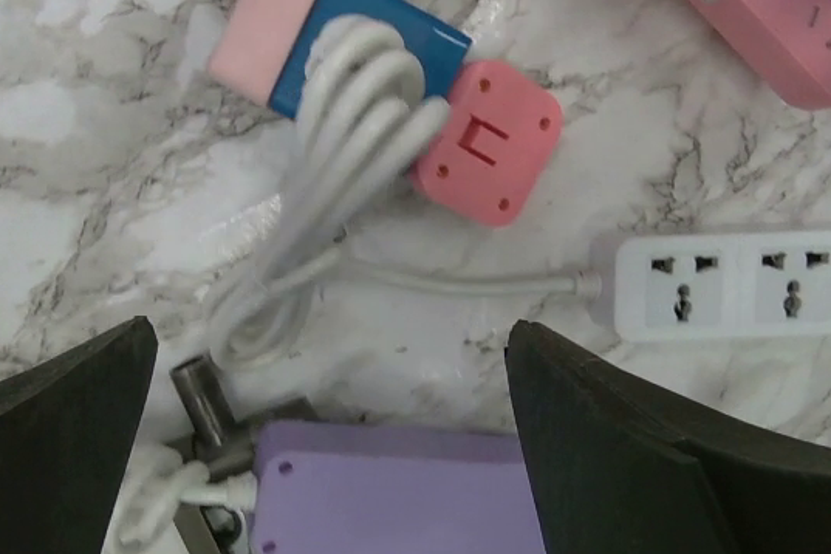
### From the jaws, how far left or right is the blue plastic cube socket at (432,41)? Roughly is fine. Tell me briefly.
From here, 3 cm right.

### The pink plastic cube socket at (480,169) vs the white plug at (768,283), closer to tool tip? Tell me briefly.
I'd say the pink plastic cube socket.

### What is the forward (approach-axis) distance from the jaw tips to the blue plastic cube socket at (432,41)? Roughly is fine. Tell me briefly.
It's 13 cm.

